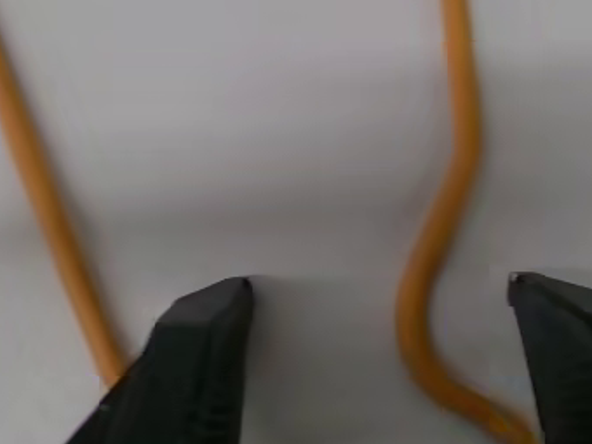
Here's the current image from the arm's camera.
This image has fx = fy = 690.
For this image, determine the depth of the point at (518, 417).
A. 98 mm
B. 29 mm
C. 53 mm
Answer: A
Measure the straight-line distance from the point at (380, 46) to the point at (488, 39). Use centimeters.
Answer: 1.7 cm
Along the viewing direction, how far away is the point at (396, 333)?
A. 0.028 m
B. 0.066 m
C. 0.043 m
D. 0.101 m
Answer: D
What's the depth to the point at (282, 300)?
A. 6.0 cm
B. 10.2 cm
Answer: B
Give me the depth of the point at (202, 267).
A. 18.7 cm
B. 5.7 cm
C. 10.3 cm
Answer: C
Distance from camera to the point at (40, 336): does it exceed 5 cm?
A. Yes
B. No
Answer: A
